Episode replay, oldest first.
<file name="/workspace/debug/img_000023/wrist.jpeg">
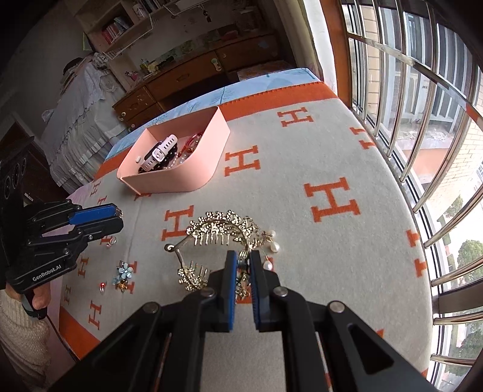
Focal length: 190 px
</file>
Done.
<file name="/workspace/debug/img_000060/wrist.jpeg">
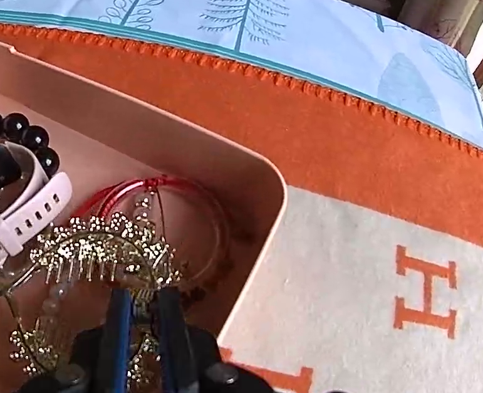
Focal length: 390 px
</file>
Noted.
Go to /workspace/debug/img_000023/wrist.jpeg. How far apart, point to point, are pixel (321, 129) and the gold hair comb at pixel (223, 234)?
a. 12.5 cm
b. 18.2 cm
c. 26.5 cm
b
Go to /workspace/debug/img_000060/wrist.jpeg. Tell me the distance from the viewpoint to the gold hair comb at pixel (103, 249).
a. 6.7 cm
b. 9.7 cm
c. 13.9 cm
c
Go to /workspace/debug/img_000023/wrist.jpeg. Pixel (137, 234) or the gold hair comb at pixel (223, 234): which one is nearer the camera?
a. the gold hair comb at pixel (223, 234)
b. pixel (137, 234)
a
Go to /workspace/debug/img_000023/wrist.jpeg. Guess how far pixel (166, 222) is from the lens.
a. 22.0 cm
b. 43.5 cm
a
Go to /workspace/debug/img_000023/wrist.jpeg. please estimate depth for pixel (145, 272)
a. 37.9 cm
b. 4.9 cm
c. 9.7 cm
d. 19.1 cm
d
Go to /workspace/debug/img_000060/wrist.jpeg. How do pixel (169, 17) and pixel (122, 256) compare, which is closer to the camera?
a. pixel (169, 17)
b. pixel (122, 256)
b
